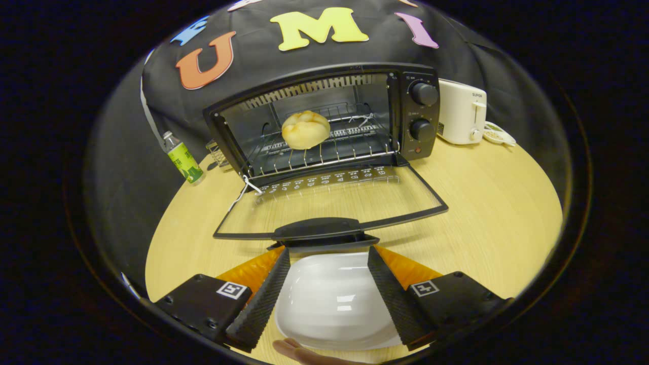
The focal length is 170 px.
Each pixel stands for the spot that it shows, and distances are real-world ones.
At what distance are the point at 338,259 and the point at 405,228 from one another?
0.09 m

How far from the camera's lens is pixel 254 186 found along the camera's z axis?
0.25 meters

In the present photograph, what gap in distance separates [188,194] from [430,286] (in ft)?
1.81

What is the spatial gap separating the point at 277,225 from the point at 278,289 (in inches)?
5.11

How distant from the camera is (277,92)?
0.16 m

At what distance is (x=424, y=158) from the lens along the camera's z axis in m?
0.27

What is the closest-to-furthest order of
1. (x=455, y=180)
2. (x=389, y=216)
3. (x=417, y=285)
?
1. (x=417, y=285)
2. (x=389, y=216)
3. (x=455, y=180)

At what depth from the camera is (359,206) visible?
22.2cm

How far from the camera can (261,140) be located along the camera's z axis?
0.32 metres

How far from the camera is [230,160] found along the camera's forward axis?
9.04 inches

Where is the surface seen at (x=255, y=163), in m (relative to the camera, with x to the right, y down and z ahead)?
(-0.127, -0.051, 0.269)

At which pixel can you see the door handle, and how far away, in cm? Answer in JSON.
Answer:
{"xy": [320, 229], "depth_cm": 15.9}

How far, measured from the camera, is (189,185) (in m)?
0.40

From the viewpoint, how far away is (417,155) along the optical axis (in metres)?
0.24

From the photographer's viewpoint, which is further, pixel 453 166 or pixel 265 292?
pixel 453 166

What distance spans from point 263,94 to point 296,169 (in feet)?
0.45

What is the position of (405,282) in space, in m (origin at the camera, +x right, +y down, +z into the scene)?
(0.046, 0.064, 0.076)

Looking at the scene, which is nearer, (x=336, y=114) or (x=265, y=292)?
(x=265, y=292)
